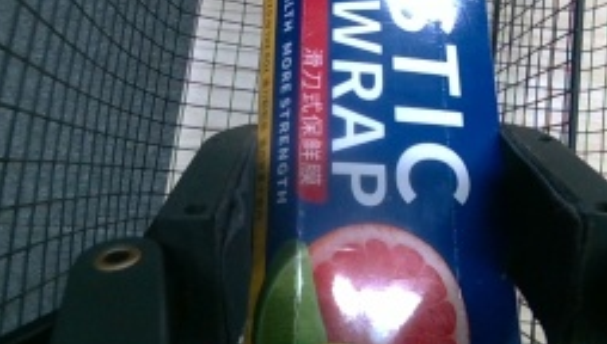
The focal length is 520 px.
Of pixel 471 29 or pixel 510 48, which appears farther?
pixel 510 48

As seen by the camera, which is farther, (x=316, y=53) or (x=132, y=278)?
(x=316, y=53)

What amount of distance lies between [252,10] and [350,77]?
10.59 inches

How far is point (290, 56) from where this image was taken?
0.290 ft

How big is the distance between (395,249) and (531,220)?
0.074 feet

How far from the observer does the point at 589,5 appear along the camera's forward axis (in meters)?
0.352

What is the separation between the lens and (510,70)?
34.9 centimetres

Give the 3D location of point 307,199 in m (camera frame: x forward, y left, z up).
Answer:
(0.082, -0.001, -0.004)

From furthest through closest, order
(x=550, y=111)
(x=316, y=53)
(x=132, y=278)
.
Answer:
1. (x=550, y=111)
2. (x=316, y=53)
3. (x=132, y=278)

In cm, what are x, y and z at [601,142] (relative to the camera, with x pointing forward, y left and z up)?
(35.1, -20.8, 2.1)

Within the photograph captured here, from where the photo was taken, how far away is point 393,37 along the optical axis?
9.3cm

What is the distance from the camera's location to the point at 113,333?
57mm

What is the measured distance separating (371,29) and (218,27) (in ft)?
0.861

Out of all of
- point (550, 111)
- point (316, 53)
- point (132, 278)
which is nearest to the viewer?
point (132, 278)

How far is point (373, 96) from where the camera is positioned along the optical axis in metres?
0.089

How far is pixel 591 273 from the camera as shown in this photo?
73mm

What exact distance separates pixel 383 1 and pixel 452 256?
0.157 ft

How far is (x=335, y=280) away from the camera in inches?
3.12

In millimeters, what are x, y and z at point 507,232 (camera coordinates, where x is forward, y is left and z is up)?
(89, -35, -10)

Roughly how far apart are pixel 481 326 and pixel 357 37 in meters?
0.053

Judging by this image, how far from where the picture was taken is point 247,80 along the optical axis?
1.107 feet
